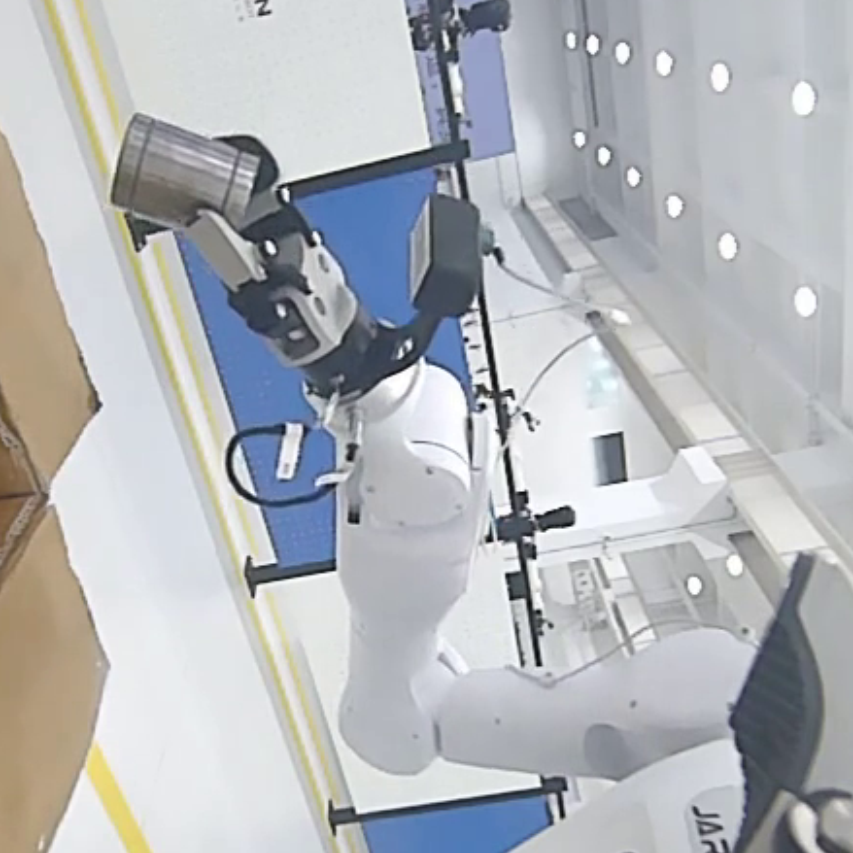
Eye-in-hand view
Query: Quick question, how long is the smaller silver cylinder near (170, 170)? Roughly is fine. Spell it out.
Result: Seven centimetres
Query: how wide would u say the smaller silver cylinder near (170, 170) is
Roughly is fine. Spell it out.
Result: Five centimetres
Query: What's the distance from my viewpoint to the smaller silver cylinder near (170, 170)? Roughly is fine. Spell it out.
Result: Forty-nine centimetres
